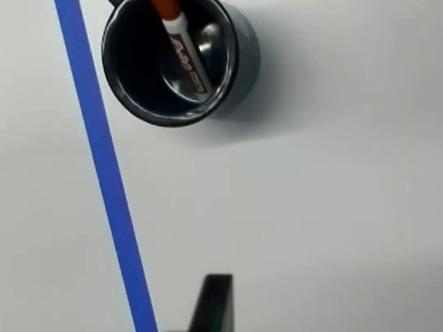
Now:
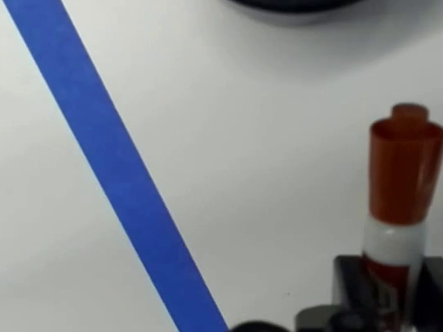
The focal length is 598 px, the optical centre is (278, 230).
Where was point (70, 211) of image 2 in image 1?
[79, 178]
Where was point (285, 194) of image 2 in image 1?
[184, 197]
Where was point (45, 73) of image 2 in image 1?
[82, 109]
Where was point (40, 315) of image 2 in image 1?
[55, 225]
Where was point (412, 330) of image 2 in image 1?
moved
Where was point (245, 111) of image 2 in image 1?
[172, 150]
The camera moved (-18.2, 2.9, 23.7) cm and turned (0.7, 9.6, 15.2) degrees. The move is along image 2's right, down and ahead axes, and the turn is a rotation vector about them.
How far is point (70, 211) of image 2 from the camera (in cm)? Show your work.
In image 1: (79, 178)
Lens distortion: small
Corrected for the turn = (79, 178) rotated by (-0.7, -9.6, -15.2) degrees = (-45, 254)
Parallax in x = -45 − 70 = -115 px
Pixels from centre = -45 − 278 = -323 px
Depth = (focal length × move right − pixels from centre × move ahead) ÷ parallax = (598 × (-18.2) − (-323) × 23.7) ÷ (-115) = (-10883.6 − (-7655.1)) ÷ (-115) = -3228.5 ÷ (-115) = 28.1 cm
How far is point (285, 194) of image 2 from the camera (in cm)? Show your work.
In image 1: (184, 197)
Lens distortion: small
Corrected for the turn = (184, 197) rotated by (-0.7, -9.6, -15.2) degrees = (74, 244)
Parallax in x = 74 − 285 = -211 px
Pixels from centre = 74 − 278 = -204 px
Depth = (focal length × move right − pixels from centre × move ahead) ÷ parallax = (598 × (-18.2) − (-204) × 23.7) ÷ (-211) = (-10883.6 − (-4834.8)) ÷ (-211) = -6048.8 ÷ (-211) = 28.7 cm
